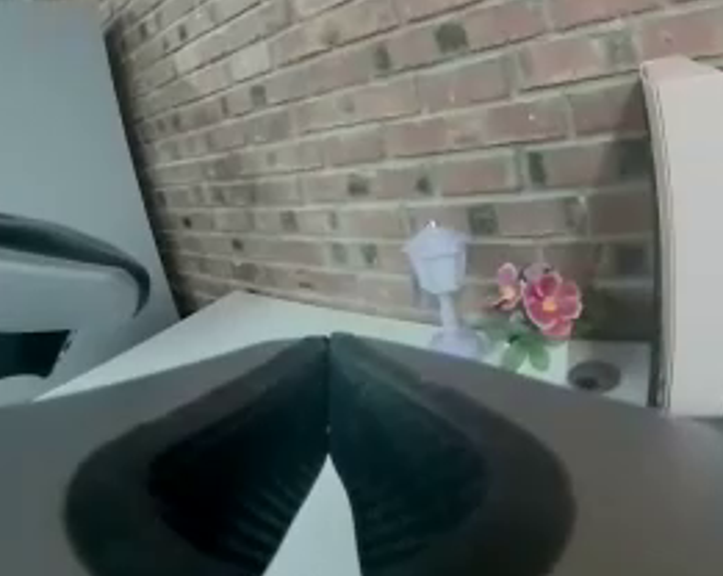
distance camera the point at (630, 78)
35 cm.
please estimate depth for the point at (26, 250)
18 cm.
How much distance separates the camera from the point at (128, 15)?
75 cm.
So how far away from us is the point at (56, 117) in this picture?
72 cm.
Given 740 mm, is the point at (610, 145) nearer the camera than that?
Yes.
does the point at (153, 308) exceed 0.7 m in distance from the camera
Yes.
